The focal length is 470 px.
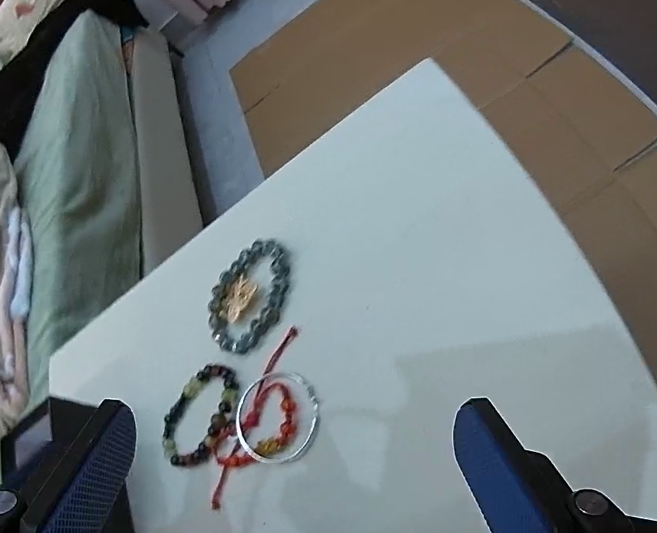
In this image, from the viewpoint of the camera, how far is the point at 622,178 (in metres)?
0.594

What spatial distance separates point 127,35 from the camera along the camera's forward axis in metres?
1.153

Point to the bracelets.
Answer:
(251, 301)

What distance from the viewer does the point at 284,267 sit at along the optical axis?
0.280 metres

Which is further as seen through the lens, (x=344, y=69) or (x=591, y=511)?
(x=344, y=69)

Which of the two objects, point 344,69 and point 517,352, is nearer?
point 517,352

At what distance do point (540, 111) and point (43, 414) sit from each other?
79.6cm

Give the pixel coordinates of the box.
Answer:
[115,527]

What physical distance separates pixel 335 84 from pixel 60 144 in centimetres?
60.0

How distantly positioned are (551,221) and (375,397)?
11.8 centimetres

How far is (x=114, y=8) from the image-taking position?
42.89 inches

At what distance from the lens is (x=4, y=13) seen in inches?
47.75

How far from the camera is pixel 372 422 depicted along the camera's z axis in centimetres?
21.9

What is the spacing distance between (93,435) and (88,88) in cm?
93.8

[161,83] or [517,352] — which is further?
[161,83]

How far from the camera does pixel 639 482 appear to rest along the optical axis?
14.1 centimetres

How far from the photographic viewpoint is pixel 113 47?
1009 millimetres

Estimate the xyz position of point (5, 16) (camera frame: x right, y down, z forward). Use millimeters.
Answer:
(-1124, -913, 1220)

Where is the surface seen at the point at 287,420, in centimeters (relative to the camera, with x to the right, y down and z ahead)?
(-2.1, 8.2, 24.2)
